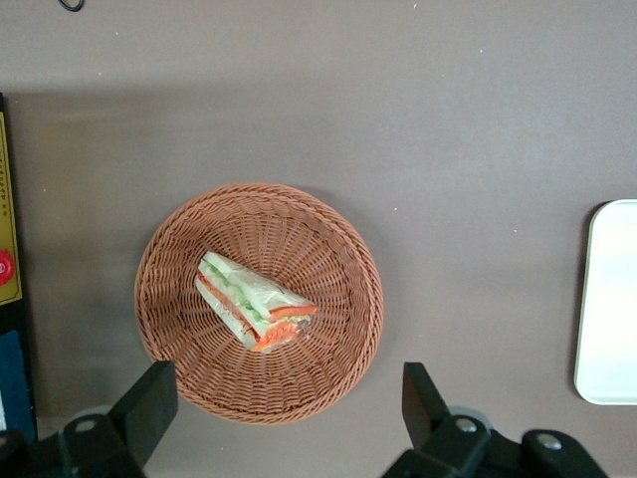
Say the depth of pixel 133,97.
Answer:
~470 mm
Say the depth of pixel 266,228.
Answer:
~476 mm
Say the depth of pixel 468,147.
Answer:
~465 mm
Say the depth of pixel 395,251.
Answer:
~488 mm
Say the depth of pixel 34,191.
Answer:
~494 mm
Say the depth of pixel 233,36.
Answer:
~455 mm
